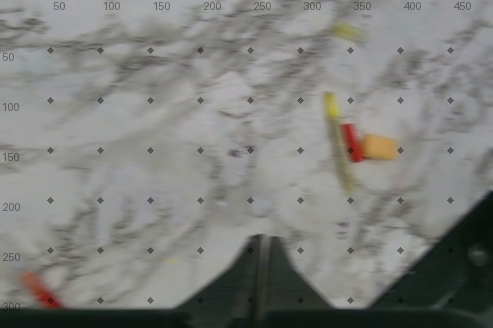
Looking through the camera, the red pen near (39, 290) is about 25.6 centimeters away.
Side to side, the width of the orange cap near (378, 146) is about 2.5 centimeters.
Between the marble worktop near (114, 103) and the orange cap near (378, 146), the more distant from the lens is the orange cap.
